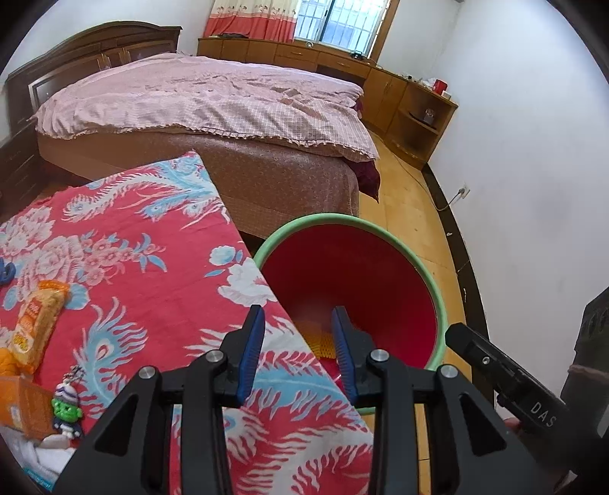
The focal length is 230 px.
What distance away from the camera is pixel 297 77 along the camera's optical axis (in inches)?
49.88

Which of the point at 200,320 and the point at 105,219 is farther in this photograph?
the point at 105,219

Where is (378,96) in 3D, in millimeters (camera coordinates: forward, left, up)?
(2113, -855, 1750)

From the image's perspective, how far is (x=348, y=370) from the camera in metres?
0.080

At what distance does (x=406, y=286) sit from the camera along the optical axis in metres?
0.313

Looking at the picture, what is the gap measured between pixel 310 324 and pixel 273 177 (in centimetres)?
39.8

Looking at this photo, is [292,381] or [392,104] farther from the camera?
[392,104]

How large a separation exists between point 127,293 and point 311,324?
34.0 cm

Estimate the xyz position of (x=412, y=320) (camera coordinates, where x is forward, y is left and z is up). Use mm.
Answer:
(295, -156, -97)

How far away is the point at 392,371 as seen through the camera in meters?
0.069

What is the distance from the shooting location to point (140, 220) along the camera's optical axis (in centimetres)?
21.0

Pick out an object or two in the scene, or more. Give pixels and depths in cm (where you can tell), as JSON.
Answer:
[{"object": "orange snack packet", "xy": [38, 324]}, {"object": "white tissue pack", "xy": [42, 457]}, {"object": "red floral tablecloth", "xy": [133, 267], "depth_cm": 17.5}, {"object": "bed", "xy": [209, 103], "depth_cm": 59.3}, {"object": "orange box", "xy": [23, 404]}]

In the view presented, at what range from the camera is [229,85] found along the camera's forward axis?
34.24 inches

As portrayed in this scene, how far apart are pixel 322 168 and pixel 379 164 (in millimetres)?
1461

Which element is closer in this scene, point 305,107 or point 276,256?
point 276,256

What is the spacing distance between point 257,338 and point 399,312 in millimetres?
294

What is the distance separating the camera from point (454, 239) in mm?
1285

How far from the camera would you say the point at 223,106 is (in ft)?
1.969
